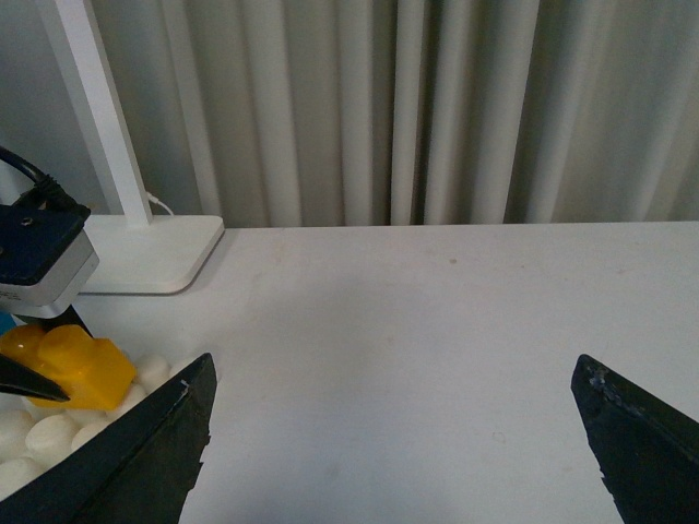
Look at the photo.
the spot at pixel (48, 385) vs the spot at pixel (64, 96), which is further away Answer: the spot at pixel (64, 96)
What is the depth value of the spot at pixel (509, 337)? A rough figure will do. Answer: 0.37 meters
What's the range from the camera to the spot at pixel (72, 241)? A rough figure will do. Answer: 0.23 meters
I want to know how far the spot at pixel (465, 231) is from the camera. A rough figure will do. Answer: 0.55 meters
